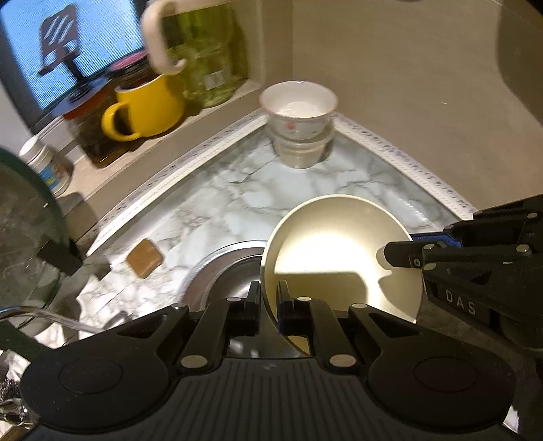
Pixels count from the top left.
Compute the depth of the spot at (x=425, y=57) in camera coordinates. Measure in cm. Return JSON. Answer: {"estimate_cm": 22.1}
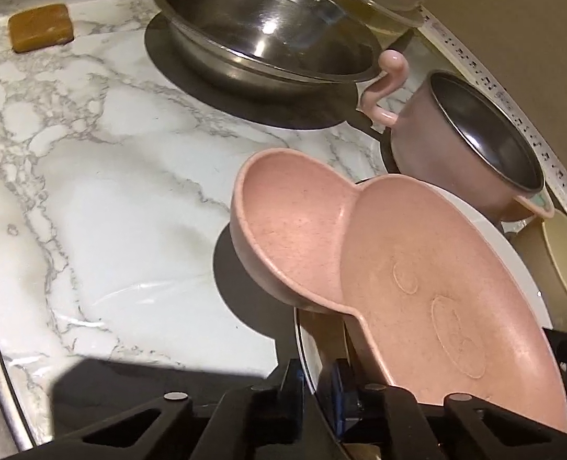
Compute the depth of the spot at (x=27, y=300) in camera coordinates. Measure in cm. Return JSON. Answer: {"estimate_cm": 14.8}
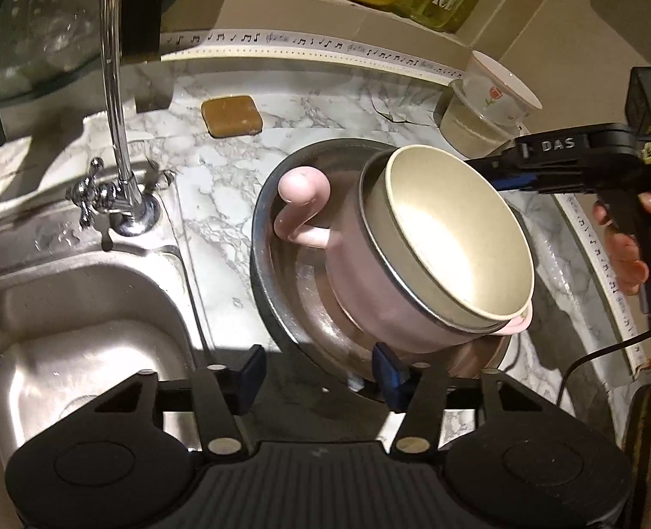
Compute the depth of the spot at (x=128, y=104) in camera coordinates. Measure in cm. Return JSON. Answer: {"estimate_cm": 23.9}
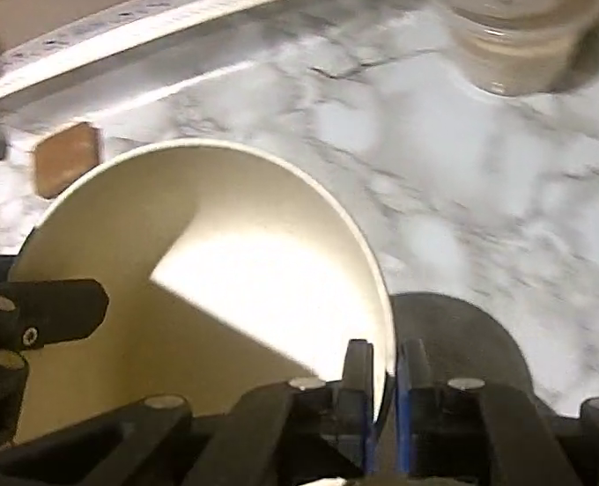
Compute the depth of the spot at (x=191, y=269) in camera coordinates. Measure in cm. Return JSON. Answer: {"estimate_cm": 20.1}
